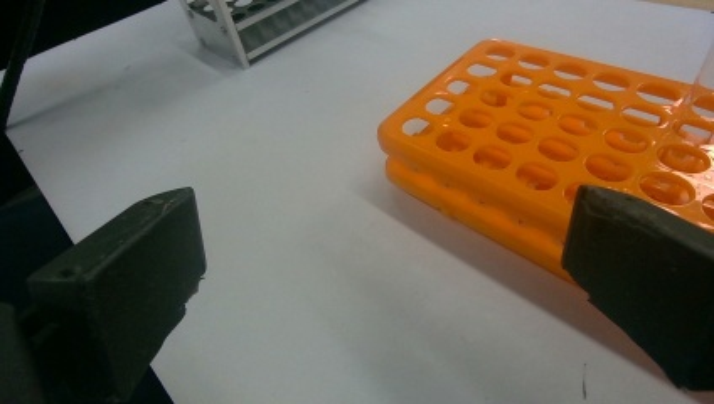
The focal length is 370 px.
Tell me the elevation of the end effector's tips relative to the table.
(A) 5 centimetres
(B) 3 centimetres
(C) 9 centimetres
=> C
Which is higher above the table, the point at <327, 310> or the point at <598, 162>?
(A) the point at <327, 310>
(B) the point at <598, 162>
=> B
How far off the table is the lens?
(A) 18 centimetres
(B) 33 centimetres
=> A
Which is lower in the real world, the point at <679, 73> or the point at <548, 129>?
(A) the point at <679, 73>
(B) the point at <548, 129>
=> A
